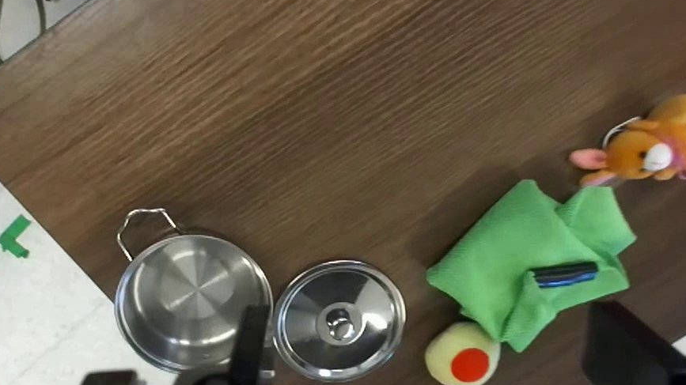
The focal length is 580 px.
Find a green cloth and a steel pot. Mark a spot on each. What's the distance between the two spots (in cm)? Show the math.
Green cloth: pixel (524, 251), depth ≈ 40.5 cm
Steel pot: pixel (191, 300), depth ≈ 41.5 cm
Gap across the image ≈ 23.7 cm
Depth gap = 41.5 - 40.5 = 1.0 cm
Distance = sqrt(gap across the image^2 + depth gap^2) = sqrt(23.7^2 + 1.0^2) = 23.7 cm
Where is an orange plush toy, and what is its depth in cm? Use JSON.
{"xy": [651, 149], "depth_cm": 37.6}
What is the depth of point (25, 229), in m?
1.08
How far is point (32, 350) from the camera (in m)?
1.17
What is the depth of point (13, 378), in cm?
118.6
